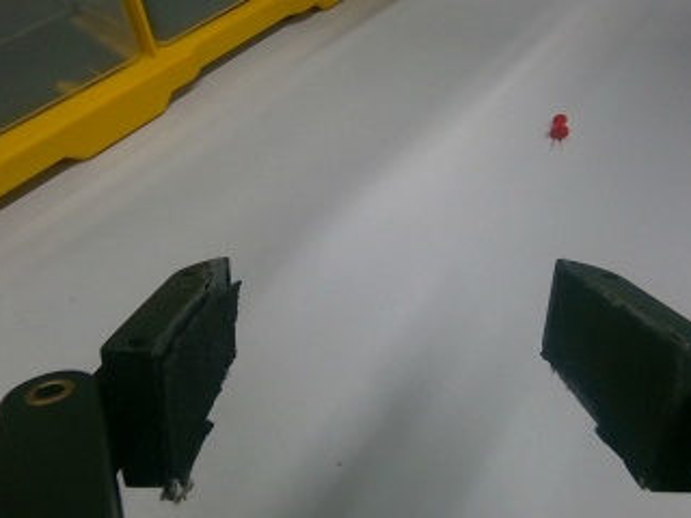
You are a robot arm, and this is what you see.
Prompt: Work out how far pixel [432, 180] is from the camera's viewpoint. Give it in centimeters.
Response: 23.6 centimetres

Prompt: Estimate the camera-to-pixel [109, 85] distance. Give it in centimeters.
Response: 23.4 centimetres

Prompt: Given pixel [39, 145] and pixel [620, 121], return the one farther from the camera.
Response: Pixel [620, 121]

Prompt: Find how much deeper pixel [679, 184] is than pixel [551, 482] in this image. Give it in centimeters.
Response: 8.0 centimetres

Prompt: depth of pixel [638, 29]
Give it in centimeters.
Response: 32.0 centimetres

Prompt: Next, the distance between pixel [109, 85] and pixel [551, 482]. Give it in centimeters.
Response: 26.1 centimetres

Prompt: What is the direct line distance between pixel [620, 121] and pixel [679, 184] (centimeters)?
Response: 5.0 centimetres

